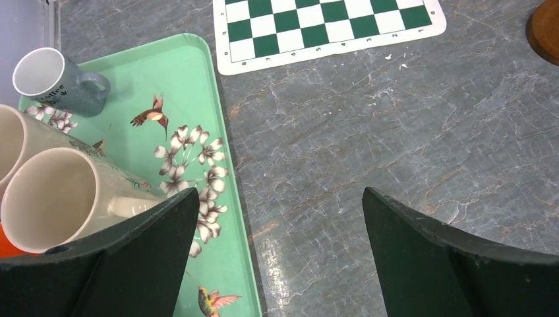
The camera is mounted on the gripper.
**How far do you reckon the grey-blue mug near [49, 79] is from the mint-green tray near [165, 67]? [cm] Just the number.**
14.6

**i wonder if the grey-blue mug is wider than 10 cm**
no

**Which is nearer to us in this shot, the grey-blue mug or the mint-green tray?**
grey-blue mug

